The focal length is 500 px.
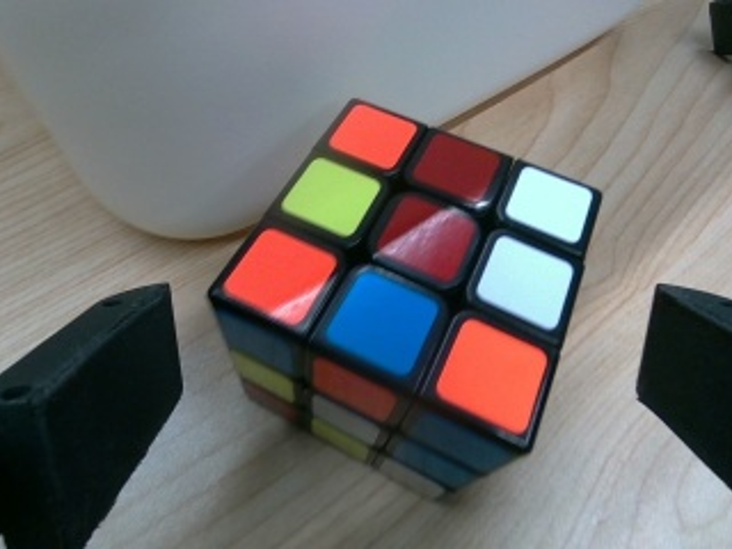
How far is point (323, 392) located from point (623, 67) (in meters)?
0.210

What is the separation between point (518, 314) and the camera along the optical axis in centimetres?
8.3

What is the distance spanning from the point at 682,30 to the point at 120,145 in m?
0.263

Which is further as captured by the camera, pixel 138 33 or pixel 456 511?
pixel 456 511

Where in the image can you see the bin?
(250,92)

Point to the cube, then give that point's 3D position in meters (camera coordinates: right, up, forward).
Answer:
(399,298), at (0.005, -0.004, 0.083)

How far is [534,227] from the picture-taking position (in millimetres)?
92

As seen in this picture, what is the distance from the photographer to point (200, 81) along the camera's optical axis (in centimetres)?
9.5

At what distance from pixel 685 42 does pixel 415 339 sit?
243 millimetres

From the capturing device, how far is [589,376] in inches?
5.54

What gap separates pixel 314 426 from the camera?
0.115 m

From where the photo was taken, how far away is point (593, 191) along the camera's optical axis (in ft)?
0.322

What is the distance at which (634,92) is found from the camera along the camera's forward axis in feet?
0.692

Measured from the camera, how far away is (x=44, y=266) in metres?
0.140

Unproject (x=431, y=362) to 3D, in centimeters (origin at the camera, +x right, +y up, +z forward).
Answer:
(1.0, -1.4, 7.8)

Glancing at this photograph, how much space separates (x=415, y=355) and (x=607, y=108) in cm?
17.5

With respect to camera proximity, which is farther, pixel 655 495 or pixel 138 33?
pixel 655 495

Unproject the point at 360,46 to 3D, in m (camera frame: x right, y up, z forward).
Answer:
(-0.001, 0.054, 0.118)

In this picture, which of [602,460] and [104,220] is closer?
[602,460]
